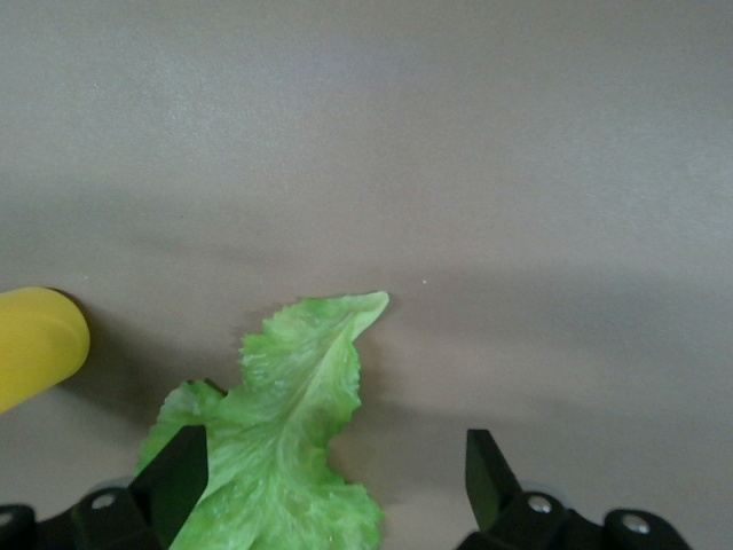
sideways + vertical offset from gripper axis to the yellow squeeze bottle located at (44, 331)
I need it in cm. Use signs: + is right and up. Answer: (-12.7, 3.4)
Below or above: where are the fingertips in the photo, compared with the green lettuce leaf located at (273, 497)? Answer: above
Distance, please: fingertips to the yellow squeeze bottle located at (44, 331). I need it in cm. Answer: 13.4
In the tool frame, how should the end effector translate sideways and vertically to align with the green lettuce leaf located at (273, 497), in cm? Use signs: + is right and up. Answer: (-3.6, -5.3)
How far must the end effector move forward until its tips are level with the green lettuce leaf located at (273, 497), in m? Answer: 0.045
